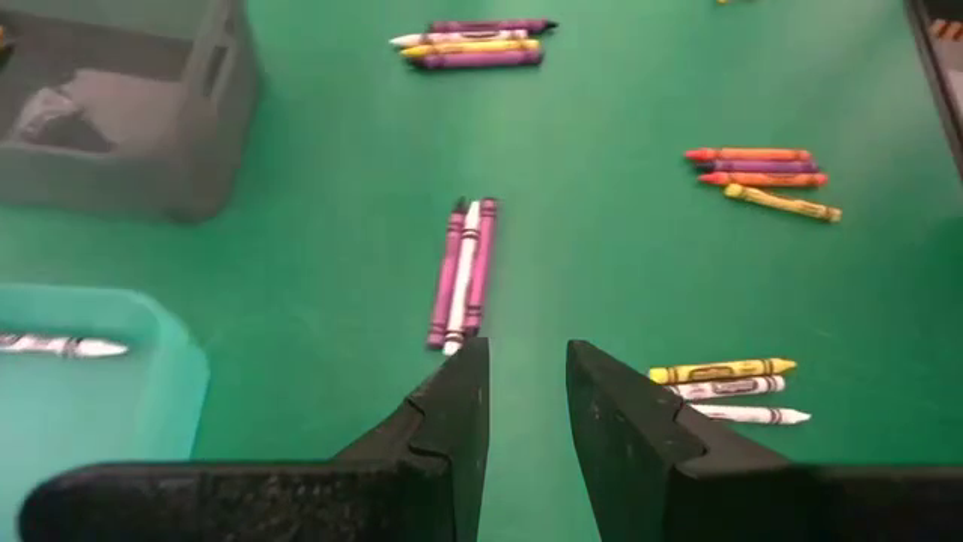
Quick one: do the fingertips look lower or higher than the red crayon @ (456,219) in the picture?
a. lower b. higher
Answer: a
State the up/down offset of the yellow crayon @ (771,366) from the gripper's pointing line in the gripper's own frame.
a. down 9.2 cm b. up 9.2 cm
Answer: a
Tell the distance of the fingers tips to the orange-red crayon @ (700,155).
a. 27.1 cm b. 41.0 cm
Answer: a
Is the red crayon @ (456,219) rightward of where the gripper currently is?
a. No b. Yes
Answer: a
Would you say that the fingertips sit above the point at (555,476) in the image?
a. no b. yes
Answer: b
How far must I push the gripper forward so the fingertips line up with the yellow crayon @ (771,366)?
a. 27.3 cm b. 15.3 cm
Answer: b
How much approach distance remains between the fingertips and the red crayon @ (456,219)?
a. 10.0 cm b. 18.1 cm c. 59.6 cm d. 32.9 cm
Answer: b
